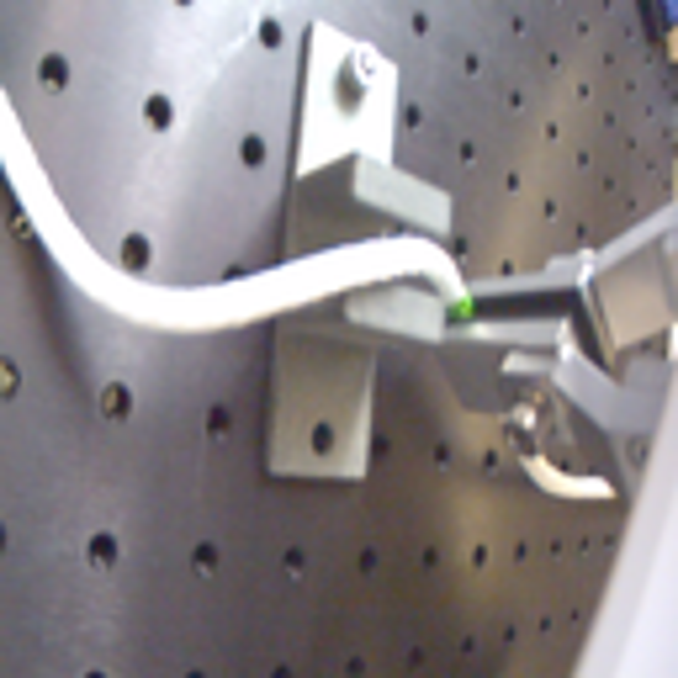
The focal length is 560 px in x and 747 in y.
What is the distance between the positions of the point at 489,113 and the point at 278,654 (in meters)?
0.147

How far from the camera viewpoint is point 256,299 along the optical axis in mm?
101

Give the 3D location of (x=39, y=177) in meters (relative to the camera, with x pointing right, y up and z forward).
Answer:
(-0.060, 0.024, 0.096)

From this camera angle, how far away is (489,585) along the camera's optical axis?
0.609 feet

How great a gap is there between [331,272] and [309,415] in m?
0.040

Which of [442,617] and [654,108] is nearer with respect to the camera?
[442,617]

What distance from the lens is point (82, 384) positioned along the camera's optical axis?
10.8 centimetres

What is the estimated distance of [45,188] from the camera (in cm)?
9.7

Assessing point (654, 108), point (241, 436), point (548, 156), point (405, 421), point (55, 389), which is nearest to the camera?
point (55, 389)

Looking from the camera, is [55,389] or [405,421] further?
[405,421]

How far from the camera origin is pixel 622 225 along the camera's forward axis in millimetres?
246

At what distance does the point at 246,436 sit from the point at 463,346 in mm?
53

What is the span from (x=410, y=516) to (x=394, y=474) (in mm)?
12

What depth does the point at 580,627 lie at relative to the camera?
22.7cm

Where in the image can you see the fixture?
(341, 241)

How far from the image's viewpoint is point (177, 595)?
0.394ft

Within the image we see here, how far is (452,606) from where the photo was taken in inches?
6.87

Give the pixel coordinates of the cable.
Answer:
(188, 299)

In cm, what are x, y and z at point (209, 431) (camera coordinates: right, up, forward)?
(-3.3, -1.6, 13.3)
